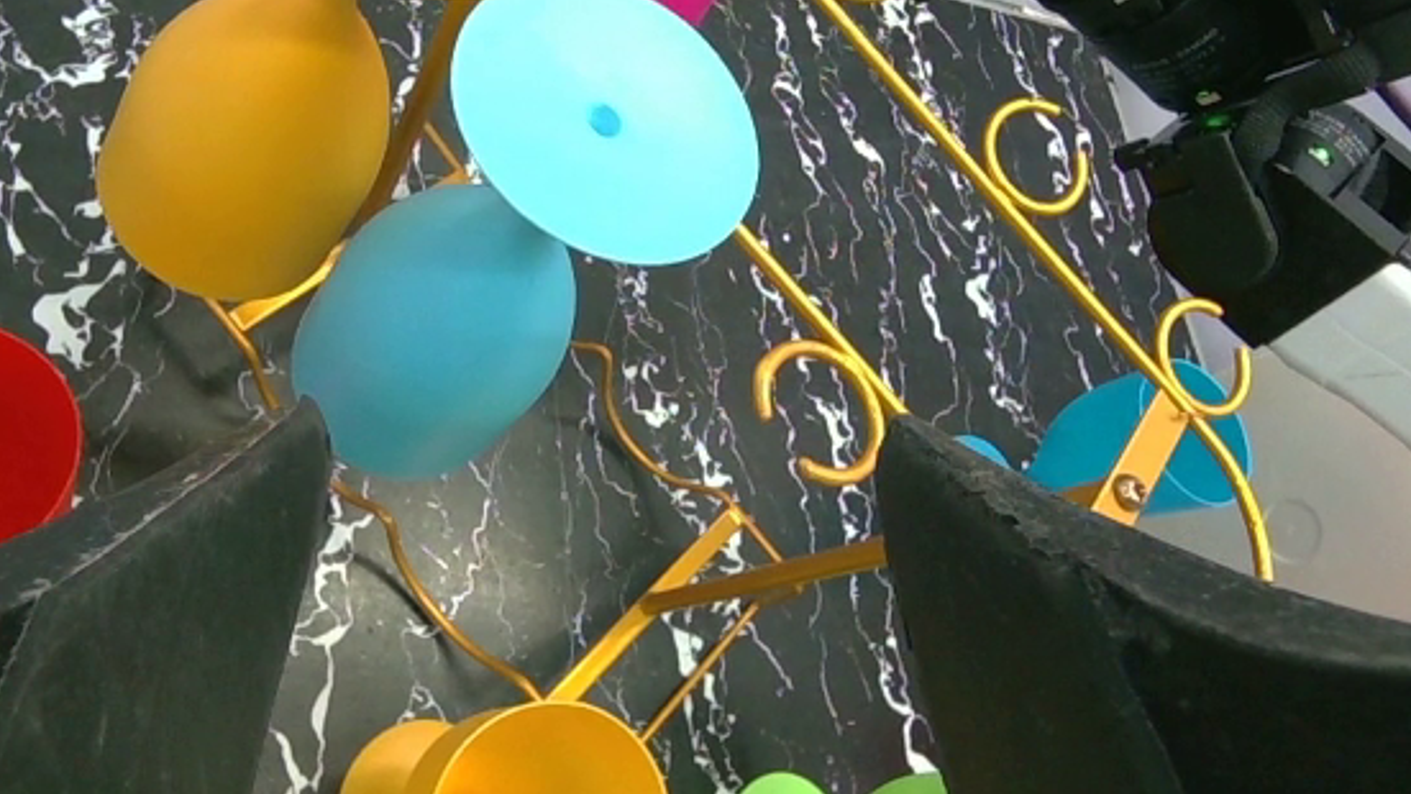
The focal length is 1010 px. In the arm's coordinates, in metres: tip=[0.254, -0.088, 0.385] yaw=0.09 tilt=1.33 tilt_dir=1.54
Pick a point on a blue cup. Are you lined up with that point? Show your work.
Blue cup: pixel (436, 326)
Going straight down, the gripper lands at: (243, 644)
Gap right in the picture ≈ 0.008 m
Gap up in the picture ≈ 0.062 m
Picture right, in the arm's axes = (cos(yaw), sin(yaw)) = (cos(0.09), sin(0.09)) = (0.996, 0.090)
Picture up, in the arm's axes = (-sin(yaw), cos(yaw)) = (-0.090, 0.996)
Move = gap right * picture right + gap up * picture up = 0.008 * (0.996, 0.090) + 0.062 * (-0.090, 0.996) = (0.002, 0.062) m
New position = tip + move = (0.254, -0.088) + (0.002, 0.062) = (0.256, -0.026) m
Length of the move = sqrt(0.002^2 + 0.062^2) = 0.062 m
Lined up (within 0.02 m)? 0.062 >= 0.02, so no
